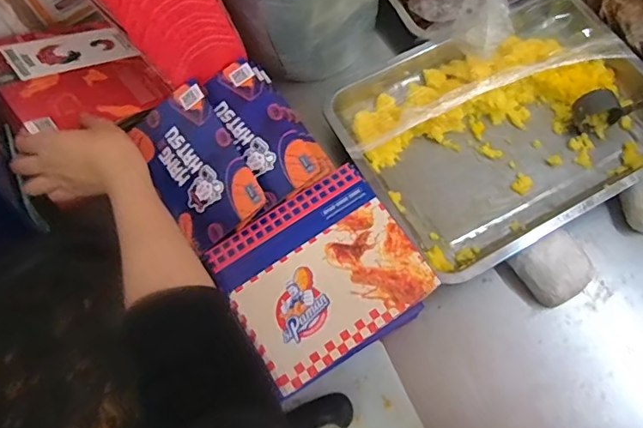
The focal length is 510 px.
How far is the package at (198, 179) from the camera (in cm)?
54.0
